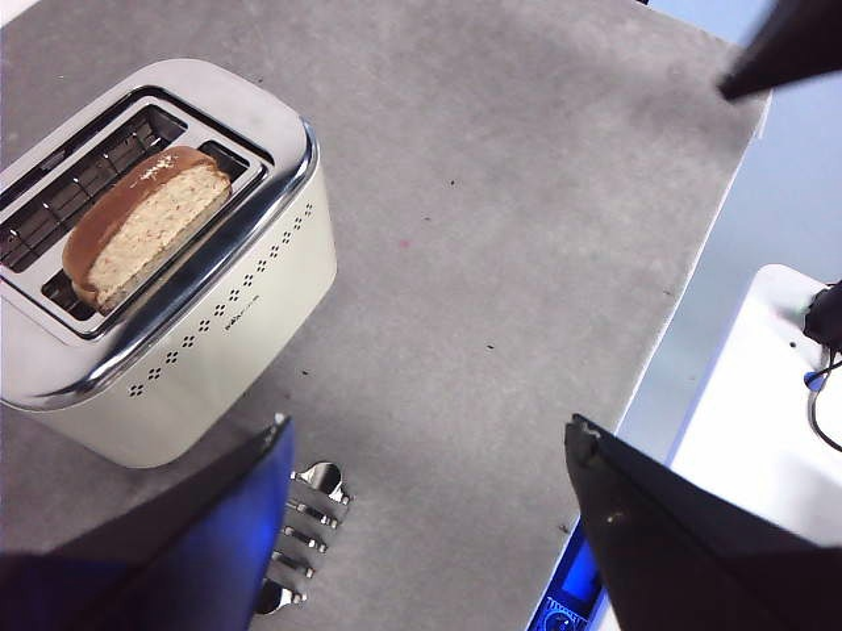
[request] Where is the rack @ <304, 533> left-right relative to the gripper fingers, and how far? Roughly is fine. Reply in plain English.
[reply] The left-right offset of the rack @ <304, 533> with respect to the end effector is 10 centimeters to the left.
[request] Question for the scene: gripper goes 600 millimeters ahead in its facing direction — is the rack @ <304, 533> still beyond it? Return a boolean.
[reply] false
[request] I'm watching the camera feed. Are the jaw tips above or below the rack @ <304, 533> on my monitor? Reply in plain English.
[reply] In the photo, the jaw tips are above the rack @ <304, 533>.
